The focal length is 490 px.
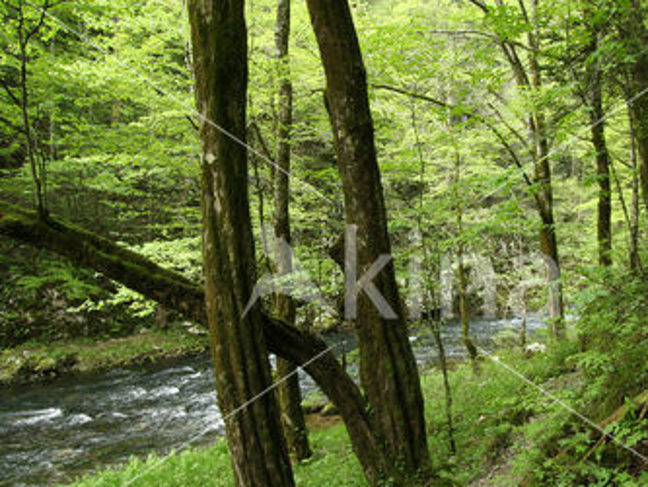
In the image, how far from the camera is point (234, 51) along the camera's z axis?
3873mm

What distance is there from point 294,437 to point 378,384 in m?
3.51

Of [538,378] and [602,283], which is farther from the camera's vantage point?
[538,378]

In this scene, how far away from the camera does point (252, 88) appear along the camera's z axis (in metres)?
7.67

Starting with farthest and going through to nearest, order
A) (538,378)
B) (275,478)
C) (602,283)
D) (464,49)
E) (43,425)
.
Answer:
(43,425)
(464,49)
(538,378)
(602,283)
(275,478)

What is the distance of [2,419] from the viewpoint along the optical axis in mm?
13273

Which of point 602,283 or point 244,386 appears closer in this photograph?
point 244,386

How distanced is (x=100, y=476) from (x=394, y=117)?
7.88 meters

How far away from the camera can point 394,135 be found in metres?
8.95

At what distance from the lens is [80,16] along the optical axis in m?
6.03

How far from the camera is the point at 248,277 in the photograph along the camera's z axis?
12.6ft

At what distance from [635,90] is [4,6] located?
6057mm

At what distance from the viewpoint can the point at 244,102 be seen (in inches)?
157

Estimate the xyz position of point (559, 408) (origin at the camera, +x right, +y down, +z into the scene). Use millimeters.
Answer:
(1847, 1282, 3457)

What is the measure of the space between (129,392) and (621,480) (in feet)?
47.2

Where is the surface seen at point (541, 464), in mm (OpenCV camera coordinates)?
(1490, 1502, 3009)

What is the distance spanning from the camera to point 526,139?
7994 mm

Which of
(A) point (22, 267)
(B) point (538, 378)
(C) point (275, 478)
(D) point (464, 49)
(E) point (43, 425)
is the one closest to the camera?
(C) point (275, 478)

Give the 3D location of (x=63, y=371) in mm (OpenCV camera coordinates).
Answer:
(-8292, 4277, 17469)

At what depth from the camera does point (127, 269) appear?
4.20 meters

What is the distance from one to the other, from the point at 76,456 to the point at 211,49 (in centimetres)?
973

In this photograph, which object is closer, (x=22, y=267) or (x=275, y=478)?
(x=275, y=478)

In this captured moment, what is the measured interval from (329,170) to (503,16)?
120 inches
